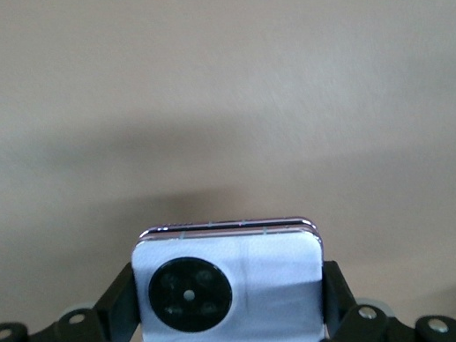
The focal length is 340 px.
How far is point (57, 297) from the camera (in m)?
0.263
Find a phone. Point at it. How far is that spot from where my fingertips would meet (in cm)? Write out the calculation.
Where the fingertips would meet: at (232, 271), depth ≈ 16.4 cm
Phone: at (228, 291), depth ≈ 12.9 cm
Ahead = object depth - fingertip depth = 12.9 - 16.4 = -3.5 cm
Right of the fingertips ≈ 0.1 cm
Down from the fingertips ≈ -0.5 cm
Total distance = √(ahead² + right² + down²) = √((-3.5)² + 0.1² + (-0.5)²) = 3.5 cm
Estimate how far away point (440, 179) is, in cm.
27.9
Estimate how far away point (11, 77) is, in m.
0.248
